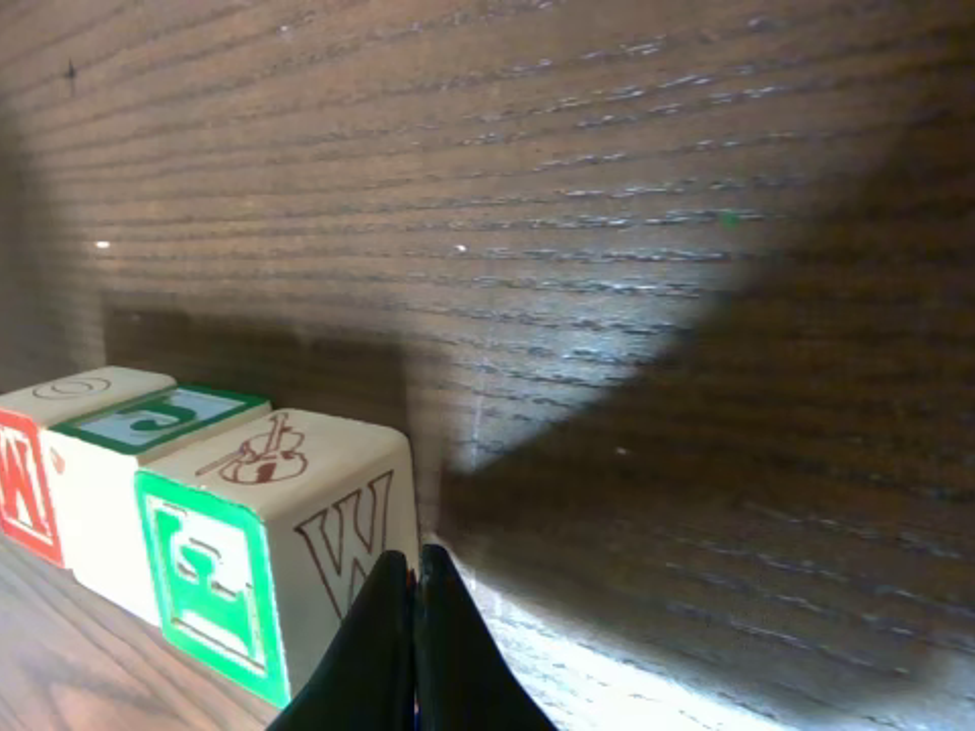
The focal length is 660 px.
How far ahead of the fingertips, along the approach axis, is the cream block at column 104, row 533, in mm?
9 millimeters along the approach axis.

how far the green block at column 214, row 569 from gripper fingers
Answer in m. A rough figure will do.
It's 0.03 meters.

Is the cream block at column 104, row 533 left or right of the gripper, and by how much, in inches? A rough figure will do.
Estimate: 2 inches to the left.

